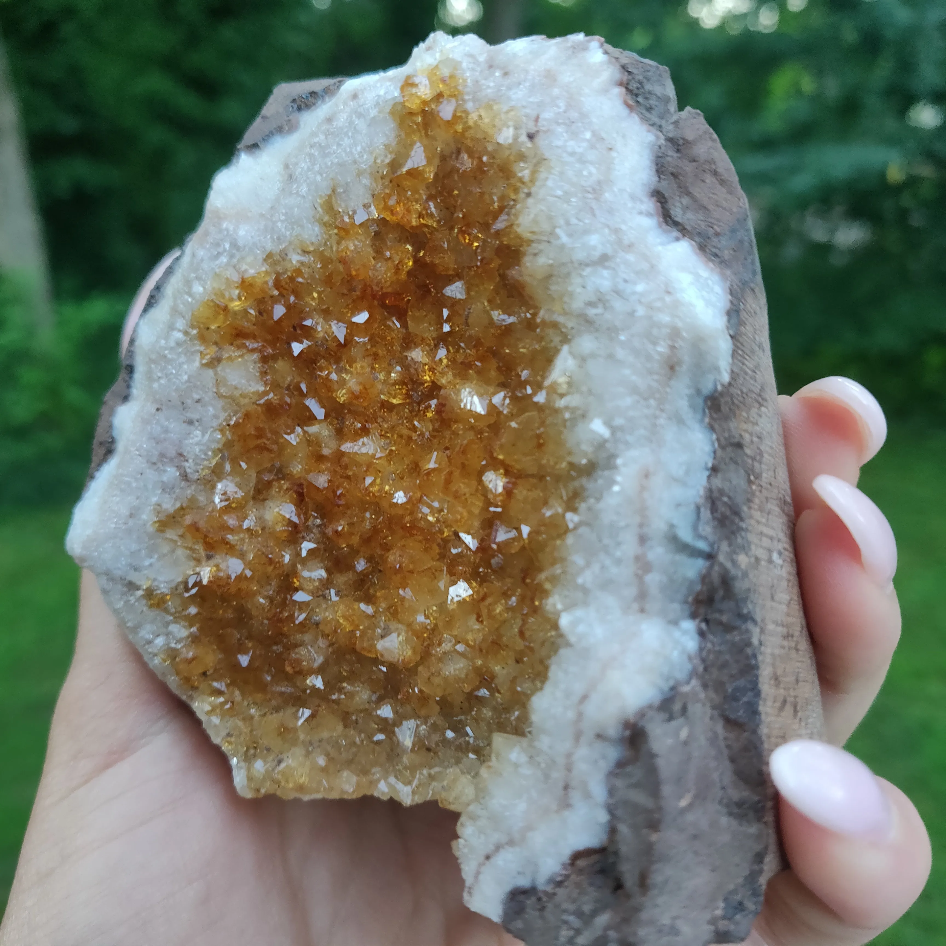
<question>Whats the length of the orange citrine crystal
Report lengths in cm. No need to be exact.</question>
<answer>8</answer>
<question>How wide is the orange citrine crystal where the fingers would close on it (cm)? No need to be exact.</question>
<answer>4</answer>
